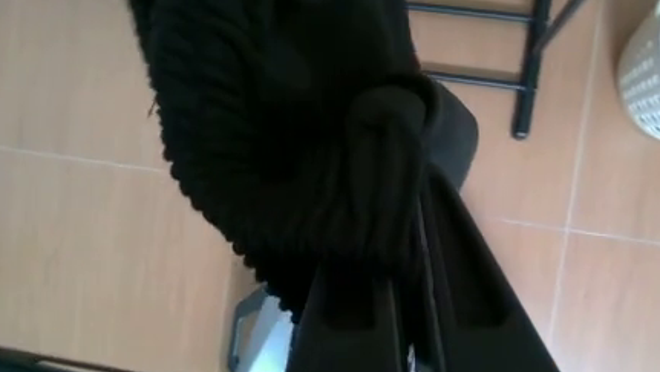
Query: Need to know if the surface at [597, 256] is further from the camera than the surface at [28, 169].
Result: No.
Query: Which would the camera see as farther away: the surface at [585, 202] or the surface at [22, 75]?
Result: surface at [22, 75]
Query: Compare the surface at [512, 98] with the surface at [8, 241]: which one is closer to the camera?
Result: surface at [512, 98]
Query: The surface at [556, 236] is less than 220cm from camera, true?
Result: Yes.
